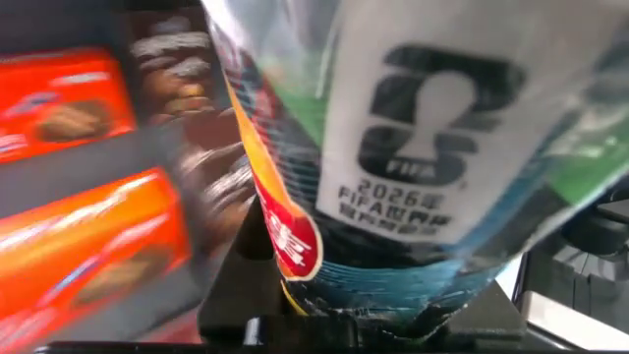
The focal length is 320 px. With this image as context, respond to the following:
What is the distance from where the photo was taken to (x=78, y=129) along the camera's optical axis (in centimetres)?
35.4

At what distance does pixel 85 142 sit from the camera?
0.364 meters

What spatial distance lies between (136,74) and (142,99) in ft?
0.097

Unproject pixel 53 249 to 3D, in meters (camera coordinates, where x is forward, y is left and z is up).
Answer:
(0.219, 0.177, -0.048)

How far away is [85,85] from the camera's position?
0.339m

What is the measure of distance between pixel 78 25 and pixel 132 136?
0.124 m

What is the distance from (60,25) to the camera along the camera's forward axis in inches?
12.48

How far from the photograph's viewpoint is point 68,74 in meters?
0.326

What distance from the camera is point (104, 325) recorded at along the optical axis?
285 millimetres

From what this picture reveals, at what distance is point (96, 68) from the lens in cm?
34.1

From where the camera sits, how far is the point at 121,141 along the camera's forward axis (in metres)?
0.388

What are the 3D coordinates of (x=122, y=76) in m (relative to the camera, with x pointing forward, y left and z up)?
(0.361, 0.214, 0.114)

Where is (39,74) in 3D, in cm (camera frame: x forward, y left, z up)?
(31.3, 26.5, 10.0)

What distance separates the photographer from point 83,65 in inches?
13.07
